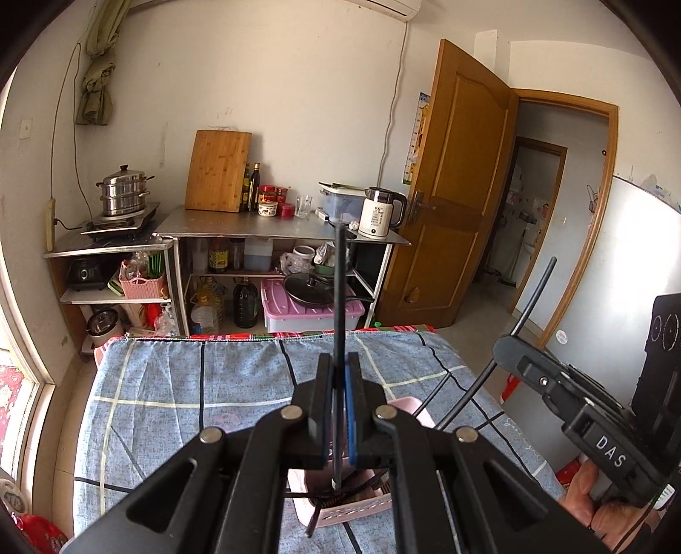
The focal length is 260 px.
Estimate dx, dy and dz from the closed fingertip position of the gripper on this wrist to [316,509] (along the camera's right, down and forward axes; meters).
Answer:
(-0.018, 0.160, 0.045)

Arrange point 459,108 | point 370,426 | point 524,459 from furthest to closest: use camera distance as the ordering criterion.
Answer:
point 459,108
point 524,459
point 370,426

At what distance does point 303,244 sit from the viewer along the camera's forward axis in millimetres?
1607

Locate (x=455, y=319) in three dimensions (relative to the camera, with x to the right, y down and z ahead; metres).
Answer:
(1.012, 0.229, 2.068)

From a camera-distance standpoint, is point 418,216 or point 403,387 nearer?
point 403,387

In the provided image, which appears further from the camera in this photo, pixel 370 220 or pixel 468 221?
pixel 468 221

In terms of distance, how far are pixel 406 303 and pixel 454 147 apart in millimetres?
1036

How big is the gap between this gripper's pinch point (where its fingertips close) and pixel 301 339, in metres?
0.418

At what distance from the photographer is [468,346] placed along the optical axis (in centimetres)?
185.4

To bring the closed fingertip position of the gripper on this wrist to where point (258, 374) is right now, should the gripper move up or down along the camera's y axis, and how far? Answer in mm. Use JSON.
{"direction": "down", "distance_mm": 108}

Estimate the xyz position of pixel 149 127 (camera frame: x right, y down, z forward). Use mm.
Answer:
(-1003, -883, 914)

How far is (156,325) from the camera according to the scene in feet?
3.919

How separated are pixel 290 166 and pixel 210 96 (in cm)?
64.1

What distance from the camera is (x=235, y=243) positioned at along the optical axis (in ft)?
4.373

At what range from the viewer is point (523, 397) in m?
0.872

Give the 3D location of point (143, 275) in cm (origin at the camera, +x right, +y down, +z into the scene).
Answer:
(-83.9, -7.4, 91.1)

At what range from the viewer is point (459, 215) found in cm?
147.2

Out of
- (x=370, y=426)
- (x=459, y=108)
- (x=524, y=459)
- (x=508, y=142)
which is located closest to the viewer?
(x=370, y=426)

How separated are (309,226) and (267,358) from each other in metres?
0.894

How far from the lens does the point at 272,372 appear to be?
0.441m

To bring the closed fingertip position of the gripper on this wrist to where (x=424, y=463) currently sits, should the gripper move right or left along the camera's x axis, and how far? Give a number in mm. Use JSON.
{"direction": "right", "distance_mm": 24}

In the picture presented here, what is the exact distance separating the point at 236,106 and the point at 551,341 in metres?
1.857

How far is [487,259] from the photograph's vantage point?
3093 millimetres

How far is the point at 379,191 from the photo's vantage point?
114.6cm

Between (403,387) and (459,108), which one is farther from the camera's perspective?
(459,108)

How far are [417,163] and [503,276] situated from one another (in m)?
3.019

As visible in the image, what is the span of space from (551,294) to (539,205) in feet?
5.705
